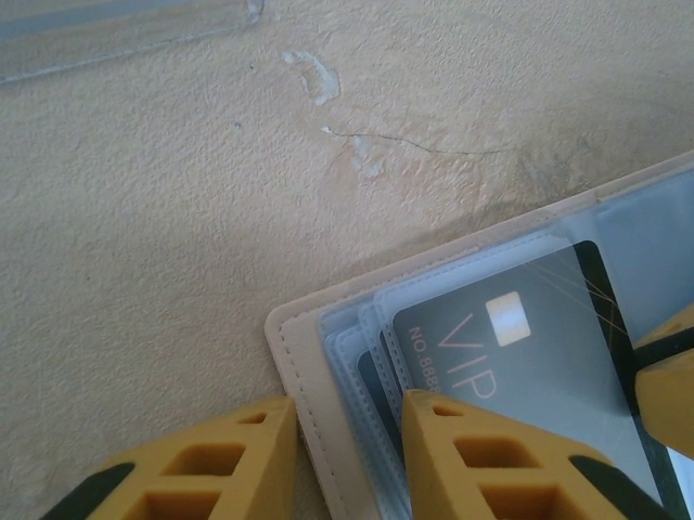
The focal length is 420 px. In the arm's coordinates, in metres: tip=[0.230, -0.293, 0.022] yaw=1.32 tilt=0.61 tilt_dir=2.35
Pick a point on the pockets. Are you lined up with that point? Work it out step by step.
Pockets: pixel (347, 406)
Going straight down, the gripper lands at: (341, 407)
Gap right in the picture ≈ 0.001 m
Gap up in the picture ≈ -0.001 m
Picture right, in the arm's axes = (cos(yaw), sin(yaw)) = (cos(1.32), sin(1.32)) = (0.248, 0.969)
Picture up, in the arm's axes = (-sin(yaw), cos(yaw)) = (-0.969, 0.248)
Move = gap right × picture right + gap up × picture up = 0.001 × (0.248, 0.969) + (-0.001) × (-0.969, 0.248) = (0.001, 0.001) m
Target = tip + move = (0.230, -0.293) + (0.001, 0.001) = (0.231, -0.292) m
Distance to move = √(0.001² + 0.001²) = 0.001 m
Lined up (within 0.02 m)? 0.001 < 0.02, so yes
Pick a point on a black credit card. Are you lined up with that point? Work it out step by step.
Black credit card: pixel (542, 347)
Going straight down, the gripper lands at: (341, 407)
Gap right in the picture ≈ 0.053 m
Gap up in the picture ≈ 0.012 m
Picture right, in the arm's axes = (cos(yaw), sin(yaw)) = (cos(1.32), sin(1.32)) = (0.248, 0.969)
Picture up, in the arm's axes = (-sin(yaw), cos(yaw)) = (-0.969, 0.248)
Move = gap right × picture right + gap up × picture up = 0.053 × (0.248, 0.969) + 0.012 × (-0.969, 0.248) = (0.002, 0.054) m
Target = tip + move = (0.230, -0.293) + (0.002, 0.054) = (0.232, -0.239) m
Distance to move = √(0.002² + 0.054²) = 0.054 m
Lined up (within 0.02 m)? 0.054 ≥ 0.02, so no
